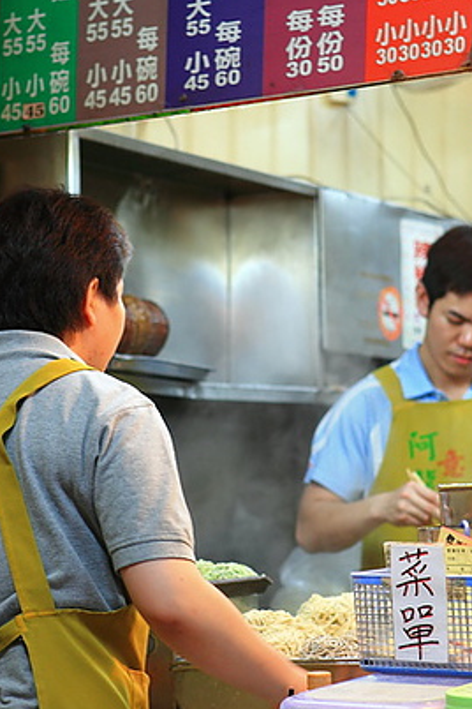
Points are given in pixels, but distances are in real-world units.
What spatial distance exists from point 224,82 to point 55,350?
145 cm

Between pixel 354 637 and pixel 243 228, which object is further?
pixel 243 228

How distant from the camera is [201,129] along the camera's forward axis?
640 cm

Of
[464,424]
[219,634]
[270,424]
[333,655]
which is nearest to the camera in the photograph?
[219,634]

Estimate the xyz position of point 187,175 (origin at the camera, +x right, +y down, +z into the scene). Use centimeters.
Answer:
(-19, -71, 579)

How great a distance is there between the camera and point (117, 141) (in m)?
5.07

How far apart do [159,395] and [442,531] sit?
286 centimetres

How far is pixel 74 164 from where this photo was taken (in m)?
4.66

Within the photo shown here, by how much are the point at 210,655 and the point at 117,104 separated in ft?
6.45

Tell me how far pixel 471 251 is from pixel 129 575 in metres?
2.63

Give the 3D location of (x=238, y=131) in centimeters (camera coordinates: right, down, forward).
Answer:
(1, -101, 659)

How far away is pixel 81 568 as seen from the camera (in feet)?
8.03

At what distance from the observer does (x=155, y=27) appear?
156 inches

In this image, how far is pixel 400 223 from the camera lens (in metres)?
6.74

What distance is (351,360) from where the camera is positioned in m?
6.28

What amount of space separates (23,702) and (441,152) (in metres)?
6.03

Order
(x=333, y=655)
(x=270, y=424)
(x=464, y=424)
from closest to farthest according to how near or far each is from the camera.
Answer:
(x=333, y=655) < (x=464, y=424) < (x=270, y=424)

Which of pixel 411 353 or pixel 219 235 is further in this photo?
pixel 219 235

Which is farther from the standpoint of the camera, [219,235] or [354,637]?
[219,235]

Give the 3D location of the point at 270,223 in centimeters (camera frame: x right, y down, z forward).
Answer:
(15, -56, 621)

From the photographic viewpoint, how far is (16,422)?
2495 mm

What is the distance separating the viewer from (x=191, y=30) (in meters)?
3.90

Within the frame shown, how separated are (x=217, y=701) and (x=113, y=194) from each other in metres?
2.80
